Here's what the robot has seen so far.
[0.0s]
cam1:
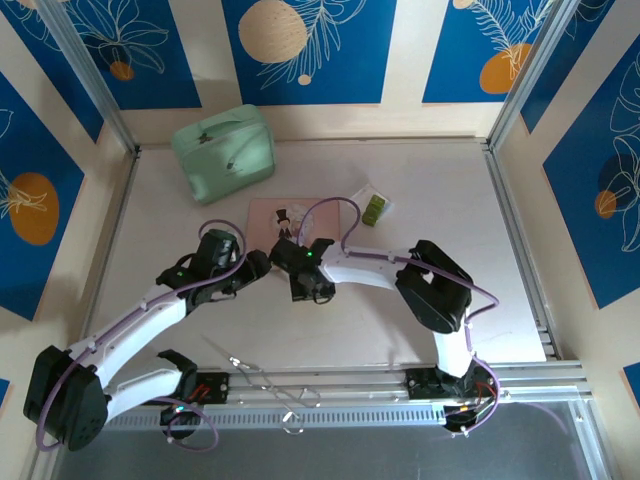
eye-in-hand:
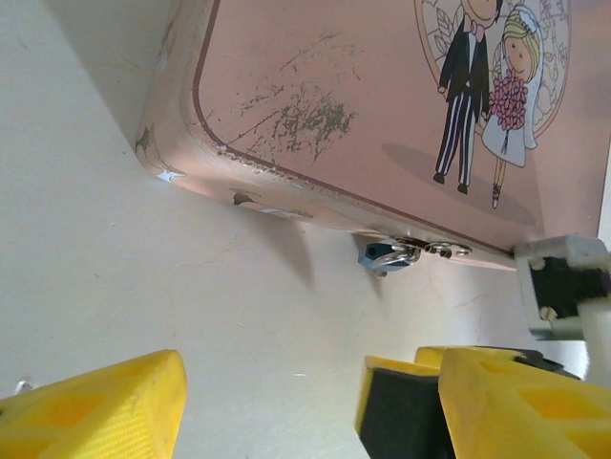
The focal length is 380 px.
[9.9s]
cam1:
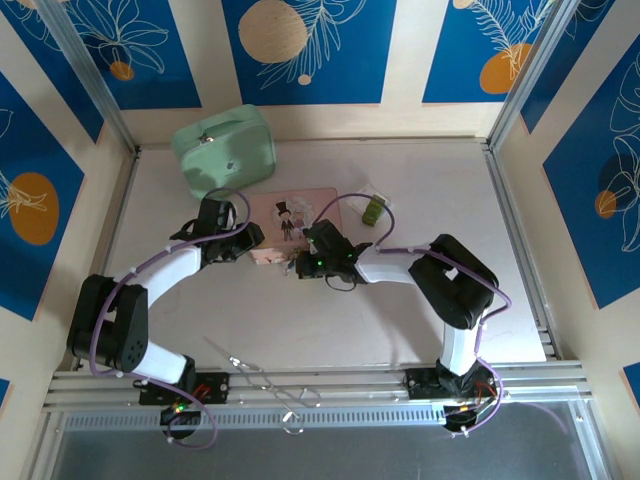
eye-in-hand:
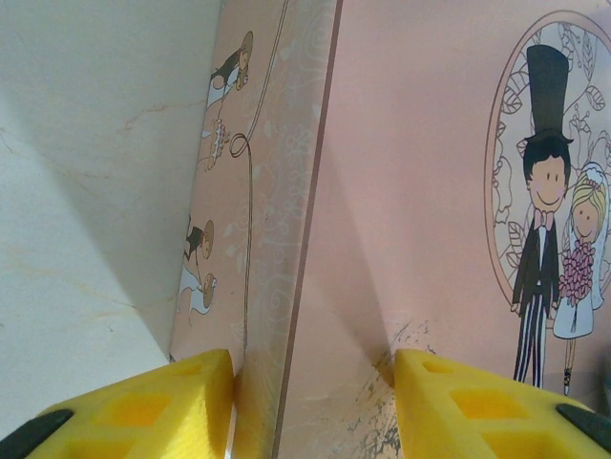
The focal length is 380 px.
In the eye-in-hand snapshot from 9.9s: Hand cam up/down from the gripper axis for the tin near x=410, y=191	up
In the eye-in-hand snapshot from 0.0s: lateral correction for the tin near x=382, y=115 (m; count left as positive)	-0.023
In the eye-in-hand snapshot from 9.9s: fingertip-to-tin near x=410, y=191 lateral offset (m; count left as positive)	-0.024
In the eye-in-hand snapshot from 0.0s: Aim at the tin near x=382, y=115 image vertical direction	up
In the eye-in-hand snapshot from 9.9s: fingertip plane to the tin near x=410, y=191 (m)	0.019
